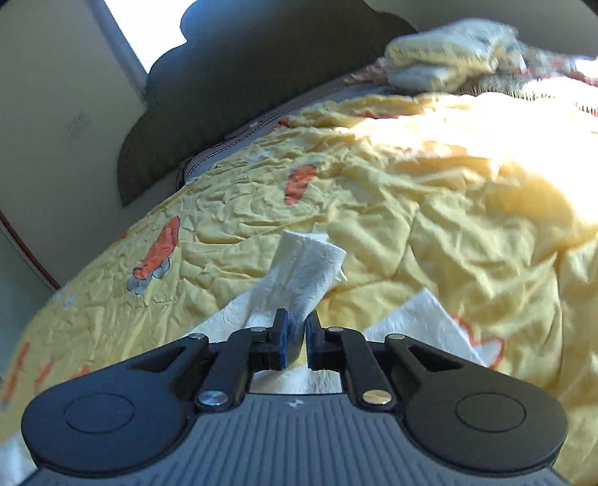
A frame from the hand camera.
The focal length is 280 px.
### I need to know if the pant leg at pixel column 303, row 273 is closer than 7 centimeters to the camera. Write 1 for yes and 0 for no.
0

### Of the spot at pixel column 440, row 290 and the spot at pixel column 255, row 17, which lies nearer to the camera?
spot at pixel column 440, row 290

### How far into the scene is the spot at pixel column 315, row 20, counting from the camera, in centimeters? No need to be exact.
114

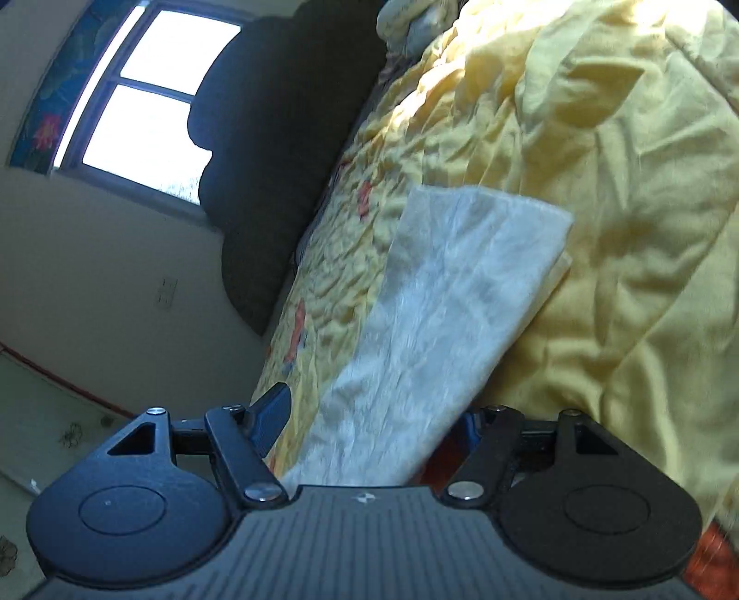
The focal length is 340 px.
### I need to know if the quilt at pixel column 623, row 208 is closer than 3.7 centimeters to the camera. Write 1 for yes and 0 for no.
0

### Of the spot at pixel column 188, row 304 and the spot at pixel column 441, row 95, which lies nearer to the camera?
spot at pixel column 441, row 95

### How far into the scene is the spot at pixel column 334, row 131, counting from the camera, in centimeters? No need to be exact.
144

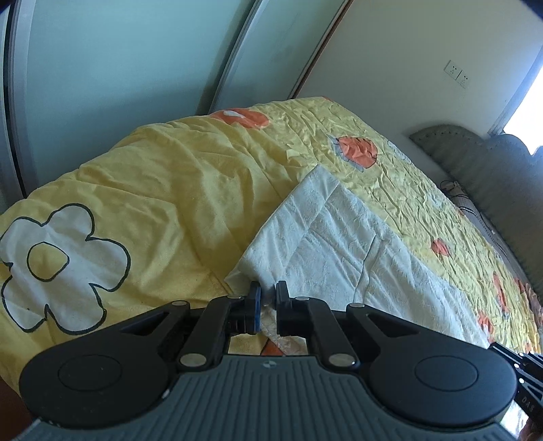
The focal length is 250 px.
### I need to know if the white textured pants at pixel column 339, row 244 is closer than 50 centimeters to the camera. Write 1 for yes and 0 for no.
1

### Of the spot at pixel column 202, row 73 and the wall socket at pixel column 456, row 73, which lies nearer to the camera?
spot at pixel column 202, row 73

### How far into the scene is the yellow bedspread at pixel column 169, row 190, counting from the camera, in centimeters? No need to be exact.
20

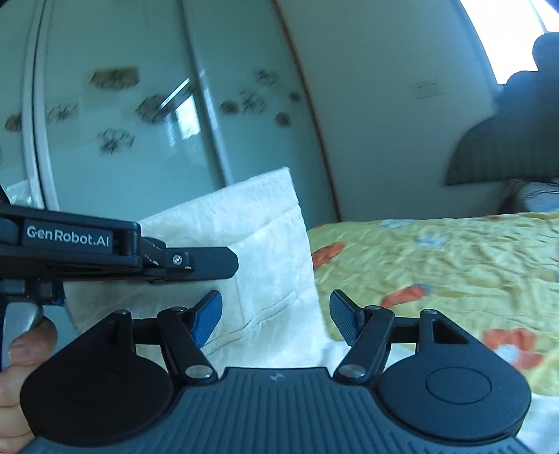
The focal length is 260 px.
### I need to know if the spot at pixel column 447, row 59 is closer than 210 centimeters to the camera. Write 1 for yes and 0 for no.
1

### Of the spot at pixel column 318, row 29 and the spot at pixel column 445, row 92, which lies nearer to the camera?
spot at pixel column 445, row 92

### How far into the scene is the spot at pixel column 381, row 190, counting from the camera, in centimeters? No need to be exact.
147

